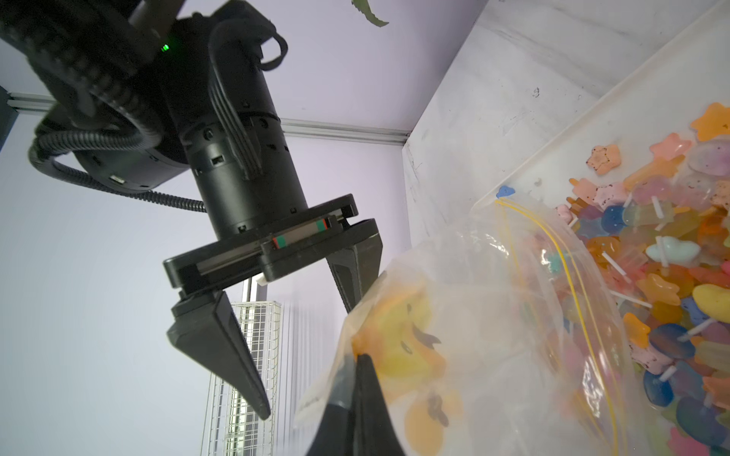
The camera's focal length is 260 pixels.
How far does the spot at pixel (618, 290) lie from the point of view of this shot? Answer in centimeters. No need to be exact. 20 centimeters
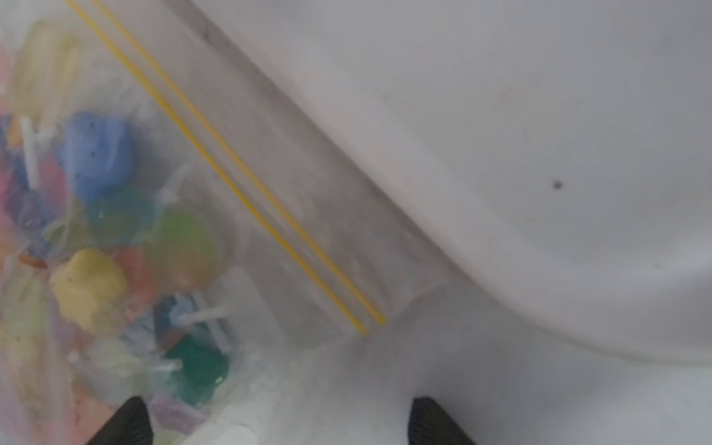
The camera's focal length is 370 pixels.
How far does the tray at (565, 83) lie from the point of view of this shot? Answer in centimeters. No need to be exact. 7 centimeters
